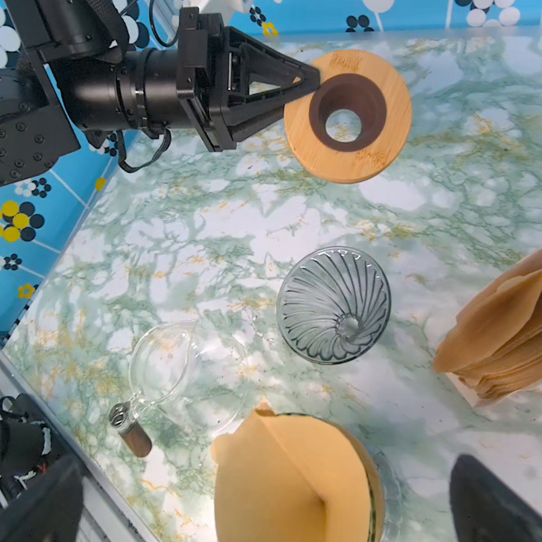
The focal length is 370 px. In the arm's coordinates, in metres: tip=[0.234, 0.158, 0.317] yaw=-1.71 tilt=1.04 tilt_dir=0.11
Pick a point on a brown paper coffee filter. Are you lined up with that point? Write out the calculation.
Brown paper coffee filter: at (290, 511)
Going straight down, the gripper lands at: (364, 484)
Offset right in the image ~ -0.058 m
Offset up in the image ~ -0.013 m
Image right, in the arm's axes = (cos(yaw), sin(yaw)) = (cos(-1.71), sin(-1.71)) = (-0.139, -0.990)
Image up, in the arm's axes = (-sin(yaw), cos(yaw)) = (0.990, -0.139)
Move = offset right * image right + offset up * image up = -0.058 * (-0.139, -0.990) + (-0.013) * (0.990, -0.139) = (-0.005, 0.059) m
New position = tip + move = (0.234, 0.158) + (-0.005, 0.059) = (0.229, 0.217) m
Length of the move = sqrt((-0.005)**2 + 0.059**2) = 0.059 m
Lined up (within 0.02 m)? 0.059 >= 0.02, so no
